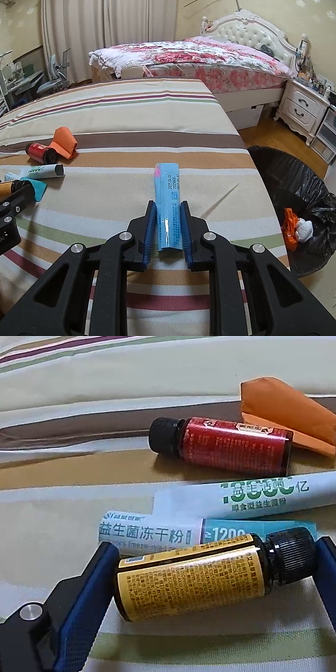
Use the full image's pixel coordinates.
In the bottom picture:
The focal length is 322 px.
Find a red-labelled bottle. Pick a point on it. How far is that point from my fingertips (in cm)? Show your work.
Where the fingertips would meet: pixel (214, 548), depth ≈ 13.1 cm
Red-labelled bottle: pixel (221, 446), depth ≈ 15.0 cm
Forward = object depth - fingertip depth = 15.0 - 13.1 = 1.9 cm
Right of the fingertips ≈ 0.4 cm
Down from the fingertips ≈ -4.4 cm
Straight-line distance = √(forward² + right² + down²) = √(1.9² + 0.4² + (-4.4)²) = 4.8 cm
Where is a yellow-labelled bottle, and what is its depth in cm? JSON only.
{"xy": [190, 577], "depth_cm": 10.0}
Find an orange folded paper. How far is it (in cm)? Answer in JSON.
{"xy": [289, 414], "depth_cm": 16.8}
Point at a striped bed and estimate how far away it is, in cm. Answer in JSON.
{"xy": [159, 349], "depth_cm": 25.0}
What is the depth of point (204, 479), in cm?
16.1
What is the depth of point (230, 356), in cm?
23.4
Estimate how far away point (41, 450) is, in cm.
18.2
